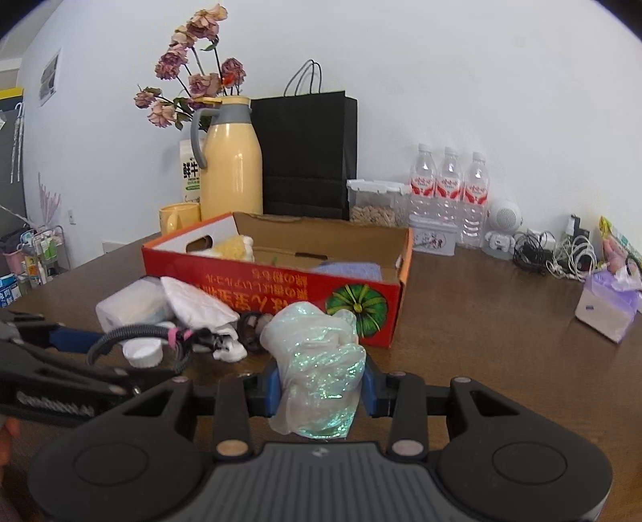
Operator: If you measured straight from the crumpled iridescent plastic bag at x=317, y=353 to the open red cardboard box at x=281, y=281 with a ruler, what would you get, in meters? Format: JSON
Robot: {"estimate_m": 0.178}
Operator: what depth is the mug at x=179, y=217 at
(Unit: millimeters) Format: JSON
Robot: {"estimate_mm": 557}
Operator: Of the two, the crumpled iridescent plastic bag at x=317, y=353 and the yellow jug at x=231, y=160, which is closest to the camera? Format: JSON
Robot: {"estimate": "crumpled iridescent plastic bag"}
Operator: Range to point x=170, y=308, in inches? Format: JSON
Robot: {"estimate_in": 12.0}
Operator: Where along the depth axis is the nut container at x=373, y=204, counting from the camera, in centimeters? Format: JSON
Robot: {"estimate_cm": 58.6}
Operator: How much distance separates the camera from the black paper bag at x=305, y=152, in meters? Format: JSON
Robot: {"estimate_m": 0.614}
